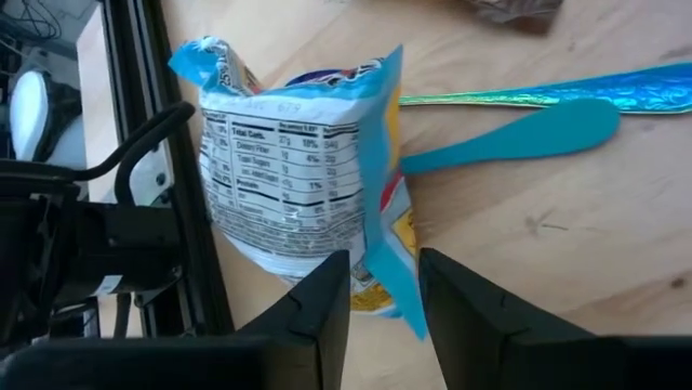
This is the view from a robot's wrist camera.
Distance the end effector must still advance to draw level with the thin iridescent utensil? A rough figure will do.
Answer: 28 millimeters
Distance the end effector must still advance to draw level with the teal handle at 573,126? A rough figure will do.
Answer: 34 millimeters
Tell me the sideways offset of the thin iridescent utensil relative to the end effector. A rough figure will do.
Answer: 92 millimeters to the right
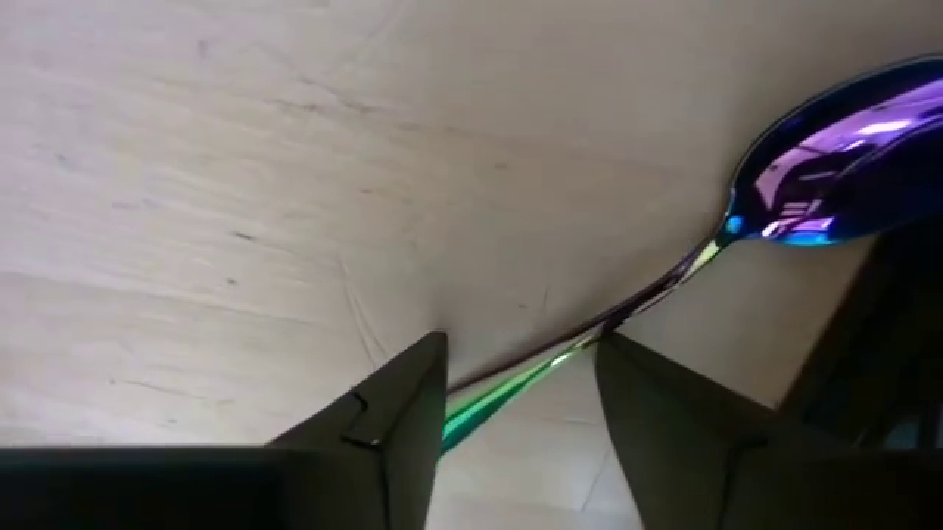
Tell me the sideways offset of the iridescent spoon relative to the end effector. A rough figure will do.
Answer: 50 millimeters to the right
